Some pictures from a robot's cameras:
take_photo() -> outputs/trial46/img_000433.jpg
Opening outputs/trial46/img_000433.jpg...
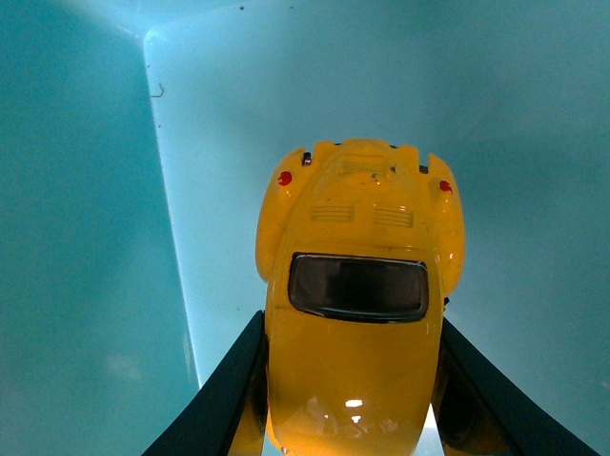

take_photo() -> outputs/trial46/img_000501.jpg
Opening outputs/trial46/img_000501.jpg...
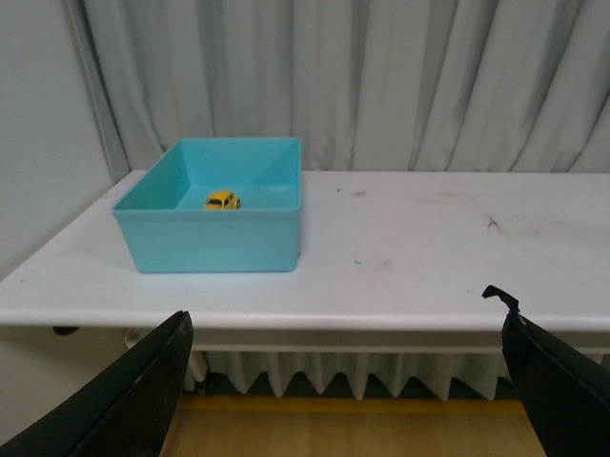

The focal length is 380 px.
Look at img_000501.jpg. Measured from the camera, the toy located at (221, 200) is 0.628 meters away.
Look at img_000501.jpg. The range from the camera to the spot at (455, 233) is 0.615 meters.
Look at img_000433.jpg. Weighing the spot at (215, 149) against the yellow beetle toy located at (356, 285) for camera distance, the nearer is the yellow beetle toy located at (356, 285).
